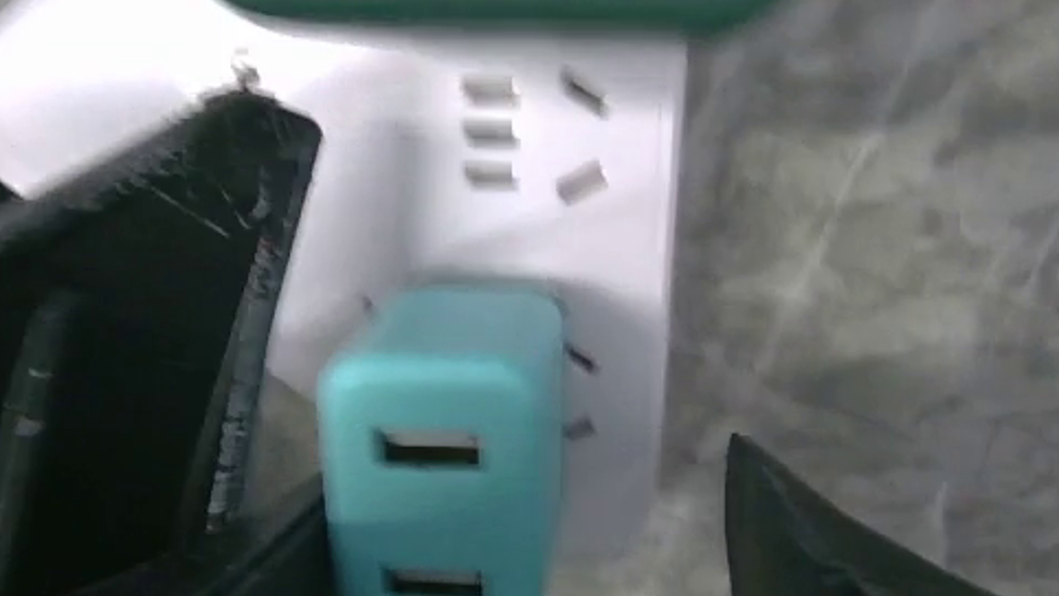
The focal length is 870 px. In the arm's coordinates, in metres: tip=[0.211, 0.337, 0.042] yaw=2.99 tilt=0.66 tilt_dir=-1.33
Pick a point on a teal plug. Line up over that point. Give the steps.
Teal plug: at (444, 403)
Going straight down, the gripper lands at: (559, 460)
Offset right in the picture ≈ 0.002 m
Offset up in the picture ≈ 0.026 m
Picture right, in the arm's axes = (cos(yaw), sin(yaw)) = (cos(2.99), sin(2.99)) = (-0.989, 0.151)
Picture up, in the arm's axes = (-sin(yaw), cos(yaw)) = (-0.151, -0.989)
Move = offset right × picture right + offset up × picture up = 0.002 × (-0.989, 0.151) + 0.026 × (-0.151, -0.989) = (-0.006, -0.025) m
Target = tip + move = (0.211, 0.337) + (-0.006, -0.025) = (0.205, 0.312) m
Length of the move = √((-0.006)² + (-0.025)²) = 0.026 m
Already lined up (within 0.02 m)? 0.026 ≥ 0.02, so no
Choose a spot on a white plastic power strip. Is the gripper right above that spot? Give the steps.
White plastic power strip: at (482, 155)
Going straight down, the gripper lands at: (559, 460)
Offset right in the picture ≈ -0.010 m
Offset up in the picture ≈ 0.051 m
Picture right, in the arm's axes = (cos(yaw), sin(yaw)) = (cos(2.99), sin(2.99)) = (-0.989, 0.151)
Picture up, in the arm's axes = (-sin(yaw), cos(yaw)) = (-0.151, -0.989)
Move = offset right × picture right + offset up × picture up = -0.010 × (-0.989, 0.151) + 0.051 × (-0.151, -0.989) = (0.002, -0.052) m
Target = tip + move = (0.211, 0.337) + (0.002, -0.052) = (0.213, 0.285) m
Length of the move = √(0.002² + (-0.052)²) = 0.052 m
Lined up (within 0.02 m)? 0.052 ≥ 0.02, so no
